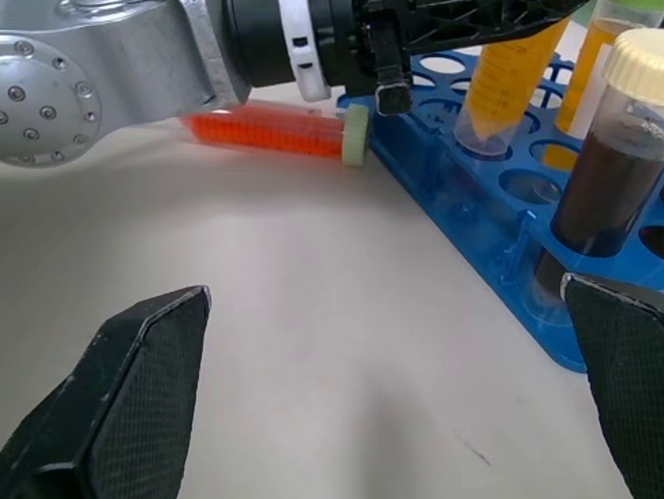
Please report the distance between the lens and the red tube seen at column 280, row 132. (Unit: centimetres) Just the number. 30.2
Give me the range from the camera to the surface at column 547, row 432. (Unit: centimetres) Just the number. 18.9
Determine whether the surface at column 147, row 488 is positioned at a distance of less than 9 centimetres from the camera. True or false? True.
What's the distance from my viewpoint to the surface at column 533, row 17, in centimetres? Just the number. 18.6
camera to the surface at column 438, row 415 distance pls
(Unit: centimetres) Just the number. 19.2
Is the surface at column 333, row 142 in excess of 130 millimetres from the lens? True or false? True.
